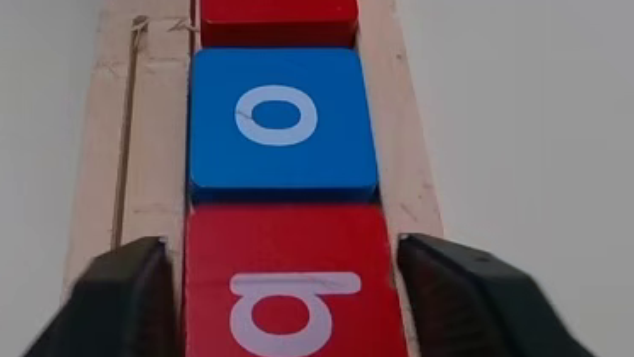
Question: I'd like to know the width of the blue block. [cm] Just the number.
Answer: 3.1

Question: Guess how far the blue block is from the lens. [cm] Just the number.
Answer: 11.7

